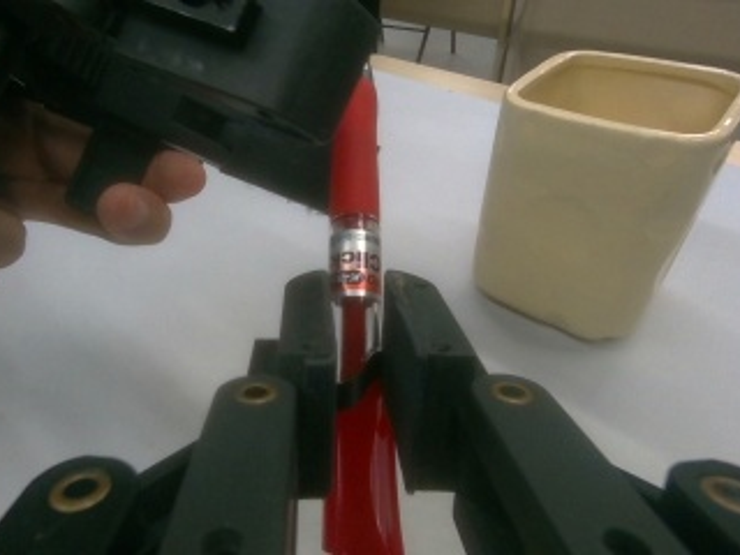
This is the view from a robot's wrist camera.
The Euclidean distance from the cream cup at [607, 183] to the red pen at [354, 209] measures 14.9 cm.
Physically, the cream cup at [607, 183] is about 13.1 cm in length.
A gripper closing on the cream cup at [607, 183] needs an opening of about 8.4 cm.
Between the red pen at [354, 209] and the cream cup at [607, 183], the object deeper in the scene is the cream cup.
